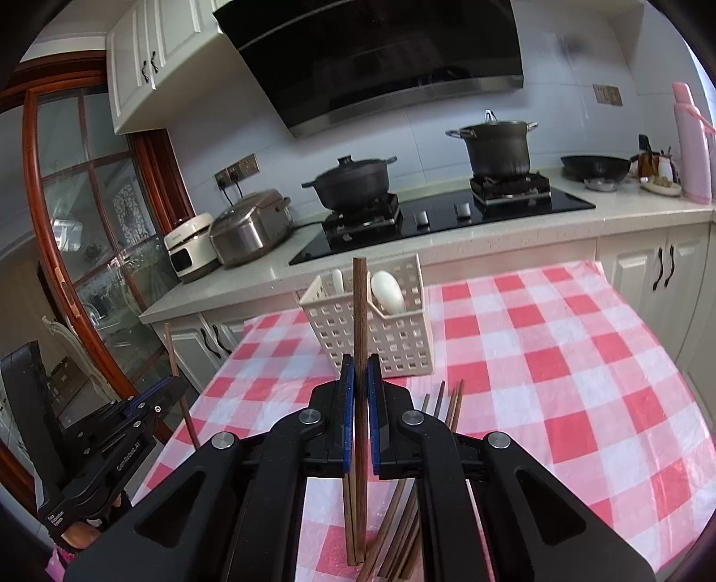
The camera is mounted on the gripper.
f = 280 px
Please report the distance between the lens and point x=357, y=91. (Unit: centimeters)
Approximately 75.8 centimeters

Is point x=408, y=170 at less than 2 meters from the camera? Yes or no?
Yes

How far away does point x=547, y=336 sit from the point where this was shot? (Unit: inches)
Approximately 13.2 inches

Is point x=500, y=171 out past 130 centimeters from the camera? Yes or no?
No

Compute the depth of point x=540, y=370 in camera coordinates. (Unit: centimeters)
Approximately 29.3 centimeters

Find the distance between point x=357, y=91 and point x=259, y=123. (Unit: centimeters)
Approximately 48.9 centimeters

